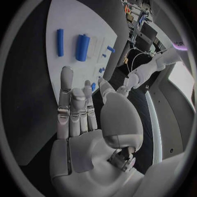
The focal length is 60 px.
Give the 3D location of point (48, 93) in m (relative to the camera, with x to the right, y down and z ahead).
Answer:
(-0.147, -0.011, 0.127)

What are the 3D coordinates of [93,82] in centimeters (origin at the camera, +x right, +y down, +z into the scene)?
(-2.7, -8.0, 35.4)

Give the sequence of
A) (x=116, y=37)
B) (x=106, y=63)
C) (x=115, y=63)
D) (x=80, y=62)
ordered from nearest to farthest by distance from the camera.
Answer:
1. (x=80, y=62)
2. (x=116, y=37)
3. (x=106, y=63)
4. (x=115, y=63)

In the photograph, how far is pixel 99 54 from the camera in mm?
237

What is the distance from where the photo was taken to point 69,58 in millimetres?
135

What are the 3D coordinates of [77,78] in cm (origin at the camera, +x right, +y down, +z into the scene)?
(-8.0, -6.4, 21.1)

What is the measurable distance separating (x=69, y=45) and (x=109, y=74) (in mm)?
556

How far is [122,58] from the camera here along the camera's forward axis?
131.1 centimetres

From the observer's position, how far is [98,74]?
36.2cm

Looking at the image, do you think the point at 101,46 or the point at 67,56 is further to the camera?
the point at 101,46

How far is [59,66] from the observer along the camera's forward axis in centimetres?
12.2

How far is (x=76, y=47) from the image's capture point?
12.9 centimetres

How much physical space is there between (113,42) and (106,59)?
0.10m

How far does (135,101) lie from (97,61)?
5.791 ft

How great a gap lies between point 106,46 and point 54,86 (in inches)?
11.21

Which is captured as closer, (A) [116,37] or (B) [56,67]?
(B) [56,67]

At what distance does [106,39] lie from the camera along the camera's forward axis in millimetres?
204

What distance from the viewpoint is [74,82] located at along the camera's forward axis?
8.32 inches

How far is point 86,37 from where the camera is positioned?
0.11 meters

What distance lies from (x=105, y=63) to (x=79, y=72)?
0.22 metres

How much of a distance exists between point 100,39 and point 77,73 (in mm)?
153

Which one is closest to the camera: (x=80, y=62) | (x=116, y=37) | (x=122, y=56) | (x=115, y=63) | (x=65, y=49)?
(x=65, y=49)
